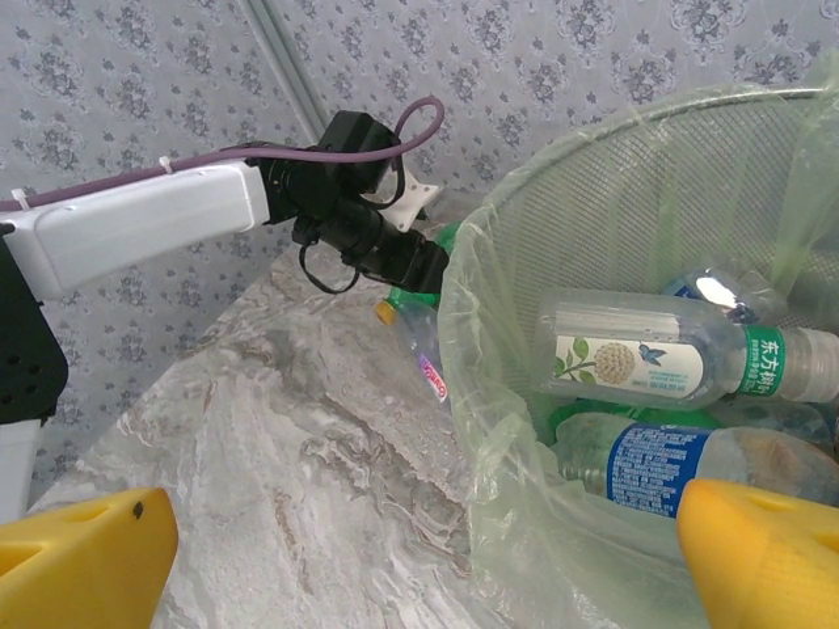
To put the blue label @ 653,459 at the image centre by sliding the object itself, should it move left or right?
left
Seen from the camera, to align the gripper with the white label @ 669,370, should I move the gripper right or left?
right
